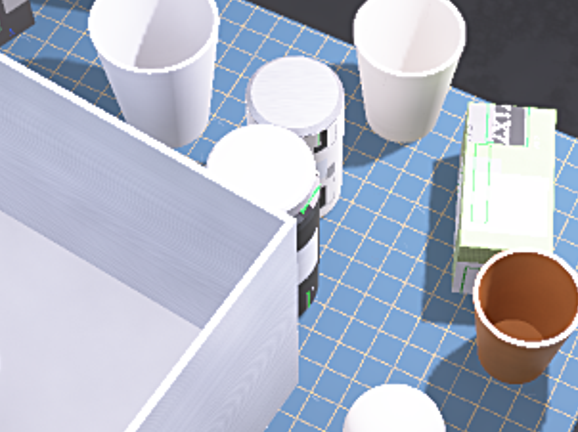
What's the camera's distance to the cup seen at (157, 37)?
1078mm.
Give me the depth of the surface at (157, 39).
1079mm.
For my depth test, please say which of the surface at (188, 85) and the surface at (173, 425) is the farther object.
The surface at (188, 85).
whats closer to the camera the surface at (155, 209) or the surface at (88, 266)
The surface at (155, 209).
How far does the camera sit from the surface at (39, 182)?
974mm.
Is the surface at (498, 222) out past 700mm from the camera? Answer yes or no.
Yes.
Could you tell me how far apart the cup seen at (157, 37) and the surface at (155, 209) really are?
223mm.
